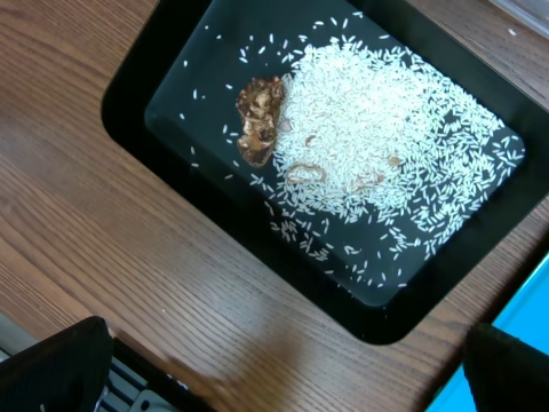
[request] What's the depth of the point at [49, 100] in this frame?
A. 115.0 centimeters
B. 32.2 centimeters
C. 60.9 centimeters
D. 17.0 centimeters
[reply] B. 32.2 centimeters
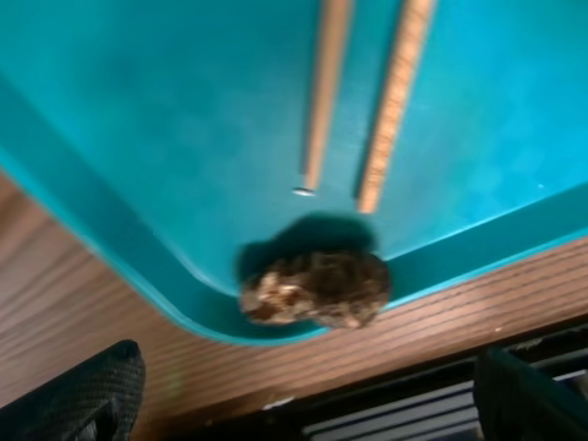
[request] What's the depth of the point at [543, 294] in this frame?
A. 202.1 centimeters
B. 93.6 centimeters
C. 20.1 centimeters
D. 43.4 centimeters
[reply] C. 20.1 centimeters
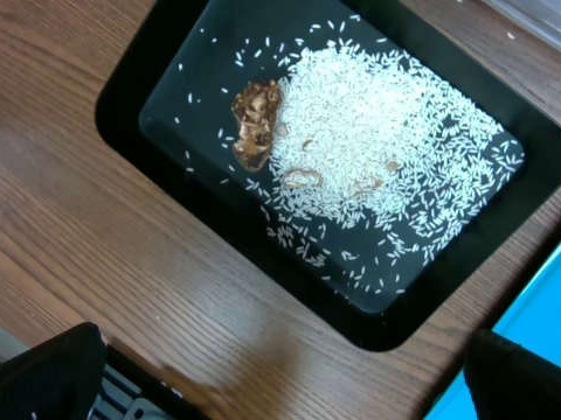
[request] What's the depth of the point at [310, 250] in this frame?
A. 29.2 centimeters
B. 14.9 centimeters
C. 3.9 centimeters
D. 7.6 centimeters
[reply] A. 29.2 centimeters
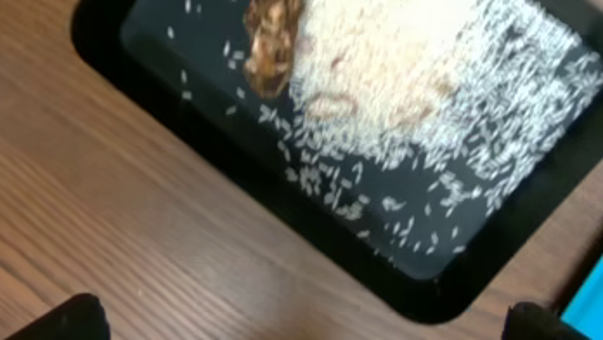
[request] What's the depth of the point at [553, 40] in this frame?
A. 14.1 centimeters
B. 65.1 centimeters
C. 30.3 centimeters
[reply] C. 30.3 centimeters
